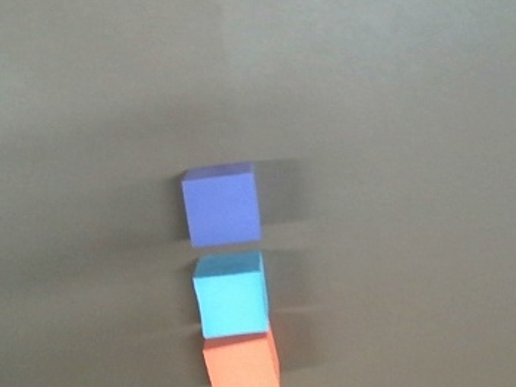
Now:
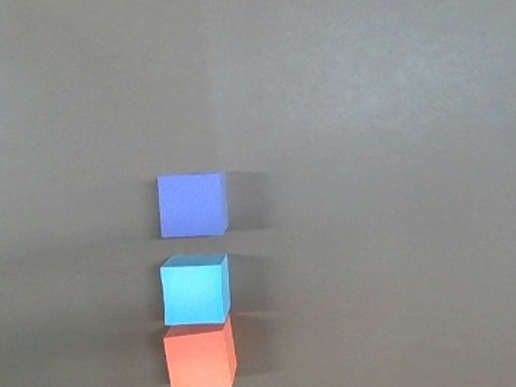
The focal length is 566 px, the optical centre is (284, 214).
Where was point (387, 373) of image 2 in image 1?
[437, 357]
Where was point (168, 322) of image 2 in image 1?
[207, 334]
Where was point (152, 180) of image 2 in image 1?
[173, 178]
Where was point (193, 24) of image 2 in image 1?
out of view
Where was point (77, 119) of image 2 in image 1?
[79, 113]
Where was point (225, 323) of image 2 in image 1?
[267, 331]
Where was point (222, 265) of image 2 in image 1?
[259, 269]
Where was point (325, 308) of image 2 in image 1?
[371, 298]
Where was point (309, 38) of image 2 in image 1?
[341, 0]
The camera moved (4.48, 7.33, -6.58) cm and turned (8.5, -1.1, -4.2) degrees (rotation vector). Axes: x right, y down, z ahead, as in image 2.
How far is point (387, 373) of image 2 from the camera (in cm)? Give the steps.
Match in image 1: (437, 357)
Lens distortion: small
Without the rotation = (437, 357) rotated by (-8.5, 1.1, 4.2) degrees = (442, 464)
Shift in y = 464 − 373 = 91 px
Pixels from centre = 464 − 214 = 250 px
Depth = (focal length × move down − pixels from centre × move ahead) ÷ shift = (566 × 7.33 − 250 × (-6.58)) ÷ 91 = (4148.78 − (-1645)) ÷ 91 = 5793.78 ÷ 91 = 63.7 cm
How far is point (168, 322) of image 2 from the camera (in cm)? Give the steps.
Match in image 1: (207, 334)
Lens distortion: small
Without the rotation = (207, 334) rotated by (-8.5, 1.1, 4.2) degrees = (203, 419)
Shift in y = 419 − 322 = 97 px
Pixels from centre = 419 − 214 = 205 px
Depth = (focal length × move down − pixels from centre × move ahead) ÷ shift = (566 × 7.33 − 205 × (-6.58)) ÷ 97 = (4148.78 − (-1348.9)) ÷ 97 = 5497.68 ÷ 97 = 56.7 cm
